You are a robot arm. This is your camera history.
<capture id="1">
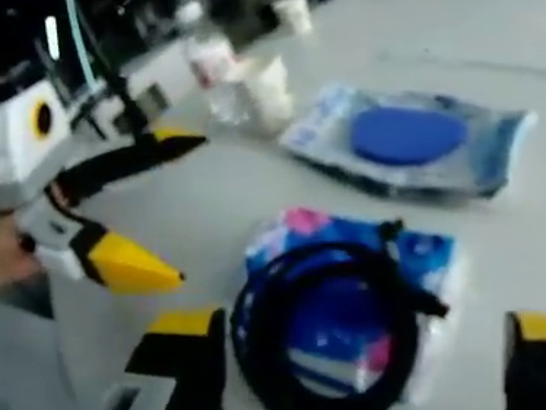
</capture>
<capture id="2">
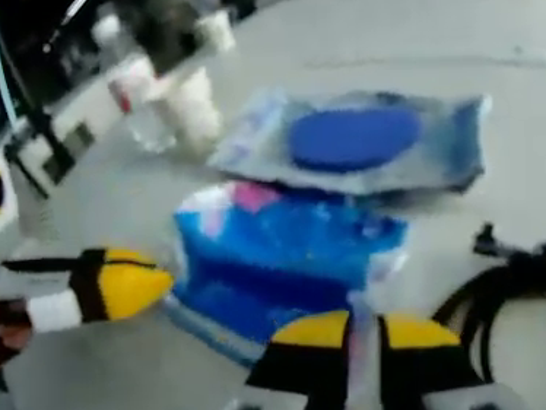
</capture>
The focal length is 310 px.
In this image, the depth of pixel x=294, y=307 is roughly 152 mm.
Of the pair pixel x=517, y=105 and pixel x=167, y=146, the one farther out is pixel x=167, y=146.
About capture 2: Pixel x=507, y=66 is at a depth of 224 mm.
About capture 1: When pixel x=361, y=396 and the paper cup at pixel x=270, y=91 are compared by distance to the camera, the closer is pixel x=361, y=396.
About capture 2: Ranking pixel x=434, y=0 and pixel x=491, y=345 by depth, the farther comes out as pixel x=434, y=0.
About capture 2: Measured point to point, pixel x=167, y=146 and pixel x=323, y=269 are 295 mm apart.
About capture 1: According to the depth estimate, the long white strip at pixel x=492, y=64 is 261 mm from the camera.
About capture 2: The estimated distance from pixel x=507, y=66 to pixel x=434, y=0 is 324 mm.
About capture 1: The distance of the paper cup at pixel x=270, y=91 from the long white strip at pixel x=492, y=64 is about 256 mm.
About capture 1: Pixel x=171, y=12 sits 4751 mm from the camera.
